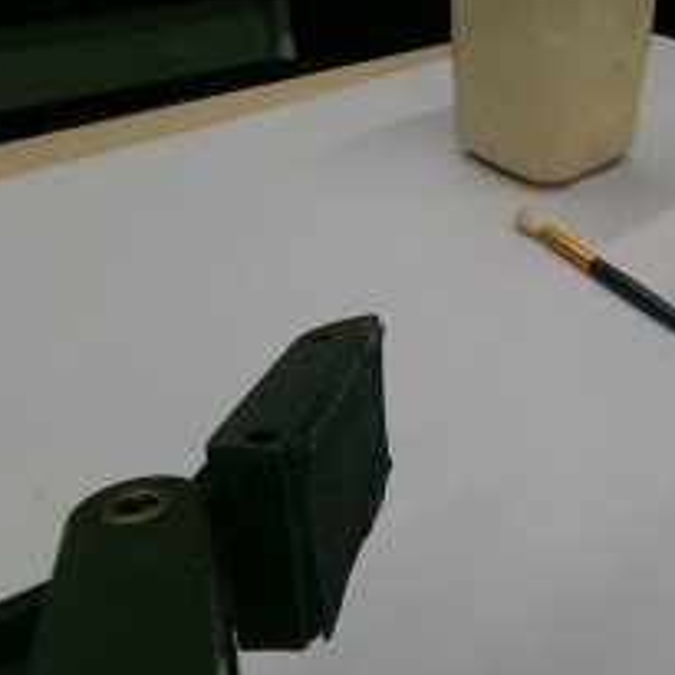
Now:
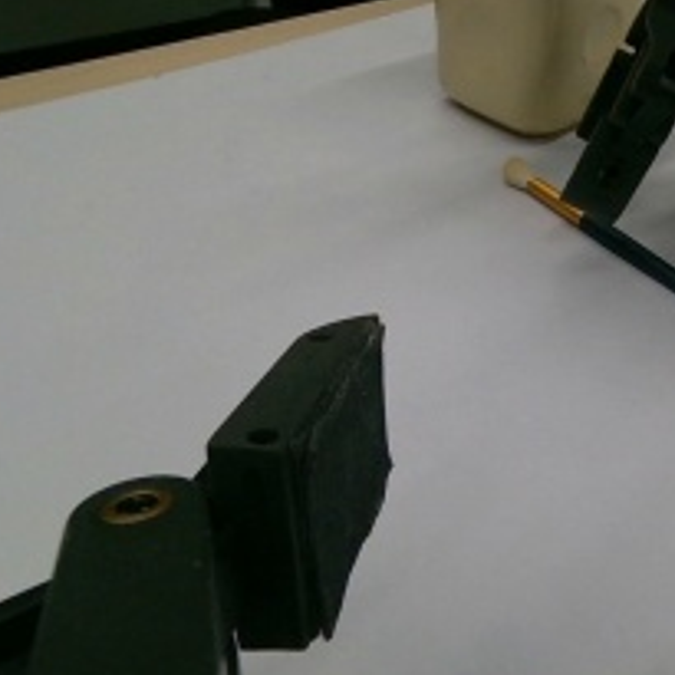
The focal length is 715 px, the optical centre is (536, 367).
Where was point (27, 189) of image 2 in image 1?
[71, 238]
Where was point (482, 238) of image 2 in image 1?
[495, 281]
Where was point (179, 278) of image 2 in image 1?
[210, 320]
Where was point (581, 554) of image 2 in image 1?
[587, 580]
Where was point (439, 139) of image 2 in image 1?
[454, 188]
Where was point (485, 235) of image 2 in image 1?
[498, 278]
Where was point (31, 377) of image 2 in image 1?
[74, 413]
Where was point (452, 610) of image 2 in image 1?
[465, 633]
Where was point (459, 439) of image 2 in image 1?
[472, 471]
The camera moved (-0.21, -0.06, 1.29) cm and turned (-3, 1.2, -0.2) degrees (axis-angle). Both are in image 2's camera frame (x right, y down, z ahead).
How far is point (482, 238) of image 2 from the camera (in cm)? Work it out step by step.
Same point in image 1: (495, 281)
Lens distortion: small
Without the rotation = (495, 281) rotated by (3, -1.2, 0.2) degrees = (480, 242)
Parallax in y = 242 − 238 = 4 px, too small to triangulate
Depth ≈ 29.0 cm
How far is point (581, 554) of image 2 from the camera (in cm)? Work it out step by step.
Same point in image 1: (587, 580)
Lens distortion: small
Without the rotation = (587, 580) rotated by (3, -1.2, 0.2) degrees = (571, 540)
Parallax in y = 540 − 554 = -14 px
Pixels from centre = 540 − 367 = 173 px
Depth = (focal length × move down − pixels from centre × move ahead) / parallax = (715 × (-0.06) − 173 × 1.29) / (-14) = (-42.9 − 223.17) / (-14) = -266.07 / (-14) = 19.0 cm
